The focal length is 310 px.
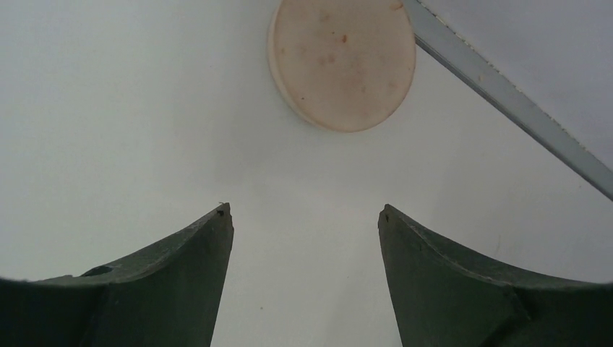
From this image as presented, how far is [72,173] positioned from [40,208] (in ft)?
0.067

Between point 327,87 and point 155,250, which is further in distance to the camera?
point 327,87

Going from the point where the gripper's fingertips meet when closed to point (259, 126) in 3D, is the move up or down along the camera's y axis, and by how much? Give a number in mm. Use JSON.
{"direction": "up", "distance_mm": 43}

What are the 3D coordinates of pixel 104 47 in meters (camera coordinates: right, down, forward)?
(-0.093, -0.057, 0.140)

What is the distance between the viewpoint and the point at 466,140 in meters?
0.231

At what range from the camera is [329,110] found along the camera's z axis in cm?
17.3

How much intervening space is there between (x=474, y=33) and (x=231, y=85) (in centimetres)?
17.4

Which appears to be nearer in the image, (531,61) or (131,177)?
(131,177)

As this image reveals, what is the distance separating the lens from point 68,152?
5.52 inches

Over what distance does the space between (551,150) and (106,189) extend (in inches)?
13.72

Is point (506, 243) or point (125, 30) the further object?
point (506, 243)

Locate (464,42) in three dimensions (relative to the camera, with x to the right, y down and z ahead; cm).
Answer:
(11.4, -9.6, 22.7)

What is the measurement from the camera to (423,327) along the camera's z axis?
93 mm

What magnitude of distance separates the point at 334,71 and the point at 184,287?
0.428 feet

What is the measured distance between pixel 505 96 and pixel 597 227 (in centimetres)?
19.7

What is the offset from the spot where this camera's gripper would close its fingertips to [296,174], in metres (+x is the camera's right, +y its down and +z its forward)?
(-0.006, -0.016, 0.034)

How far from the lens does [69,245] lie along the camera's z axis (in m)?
0.146

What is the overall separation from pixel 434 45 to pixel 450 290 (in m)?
0.189

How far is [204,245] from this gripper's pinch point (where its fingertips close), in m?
0.055

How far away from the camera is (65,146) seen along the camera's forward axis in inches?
5.49

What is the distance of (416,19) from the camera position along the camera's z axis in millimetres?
206

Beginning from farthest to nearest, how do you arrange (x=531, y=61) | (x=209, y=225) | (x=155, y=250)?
(x=531, y=61) > (x=209, y=225) > (x=155, y=250)

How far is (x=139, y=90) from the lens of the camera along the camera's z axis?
0.483ft

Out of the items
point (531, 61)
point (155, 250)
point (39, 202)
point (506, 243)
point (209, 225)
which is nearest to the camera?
point (155, 250)

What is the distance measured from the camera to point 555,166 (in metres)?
0.275

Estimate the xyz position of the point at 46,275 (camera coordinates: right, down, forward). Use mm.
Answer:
(-123, 47, 144)

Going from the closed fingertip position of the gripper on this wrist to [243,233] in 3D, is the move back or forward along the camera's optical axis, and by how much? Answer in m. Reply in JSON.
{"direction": "forward", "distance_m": 0.027}
